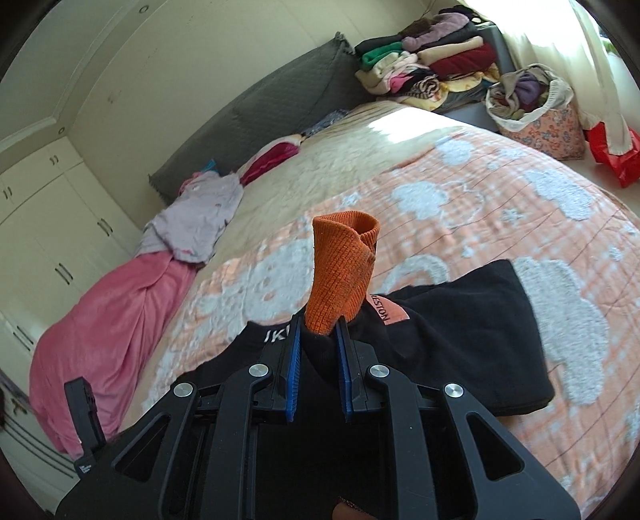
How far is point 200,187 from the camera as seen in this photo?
1.421 meters

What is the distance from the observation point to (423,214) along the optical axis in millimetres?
369

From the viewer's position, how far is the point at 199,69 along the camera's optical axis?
4.820 ft

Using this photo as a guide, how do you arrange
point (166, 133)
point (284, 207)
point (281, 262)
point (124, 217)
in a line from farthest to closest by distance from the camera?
point (124, 217) → point (166, 133) → point (284, 207) → point (281, 262)

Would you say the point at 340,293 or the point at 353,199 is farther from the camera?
the point at 353,199

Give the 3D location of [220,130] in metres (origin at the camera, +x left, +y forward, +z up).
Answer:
(0.803, 1.706, 1.097)

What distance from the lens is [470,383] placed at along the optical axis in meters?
0.139

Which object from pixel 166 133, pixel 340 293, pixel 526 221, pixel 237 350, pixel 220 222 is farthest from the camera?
pixel 166 133

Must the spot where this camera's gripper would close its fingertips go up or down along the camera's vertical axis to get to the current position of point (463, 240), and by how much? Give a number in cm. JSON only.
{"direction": "up", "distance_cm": 6.7}

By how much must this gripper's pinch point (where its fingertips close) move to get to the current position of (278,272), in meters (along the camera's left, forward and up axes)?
(0.081, 0.363, 0.018)

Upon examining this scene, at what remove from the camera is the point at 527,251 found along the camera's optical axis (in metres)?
0.213

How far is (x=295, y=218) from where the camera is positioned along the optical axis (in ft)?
2.144

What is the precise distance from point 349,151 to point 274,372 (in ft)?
2.889

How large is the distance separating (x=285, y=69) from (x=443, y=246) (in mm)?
1978

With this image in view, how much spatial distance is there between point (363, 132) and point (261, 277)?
769 mm

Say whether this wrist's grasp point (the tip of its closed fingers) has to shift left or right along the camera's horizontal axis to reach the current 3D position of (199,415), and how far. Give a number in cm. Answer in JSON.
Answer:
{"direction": "left", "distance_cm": 3.7}

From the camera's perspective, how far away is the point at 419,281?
0.288 meters

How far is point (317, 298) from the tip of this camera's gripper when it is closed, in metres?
0.027

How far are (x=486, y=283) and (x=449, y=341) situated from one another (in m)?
0.086

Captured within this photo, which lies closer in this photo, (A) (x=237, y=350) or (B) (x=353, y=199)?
(A) (x=237, y=350)

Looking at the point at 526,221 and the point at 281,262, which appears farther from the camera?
the point at 281,262

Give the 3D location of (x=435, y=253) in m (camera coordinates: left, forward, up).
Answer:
(-0.155, 0.301, 0.012)

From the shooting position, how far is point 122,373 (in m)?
0.494

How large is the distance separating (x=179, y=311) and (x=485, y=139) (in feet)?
3.251

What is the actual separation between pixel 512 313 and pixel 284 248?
1.525 feet

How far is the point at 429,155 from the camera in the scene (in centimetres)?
50.0

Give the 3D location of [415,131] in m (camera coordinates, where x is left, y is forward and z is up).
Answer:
(-0.304, 0.646, 0.412)
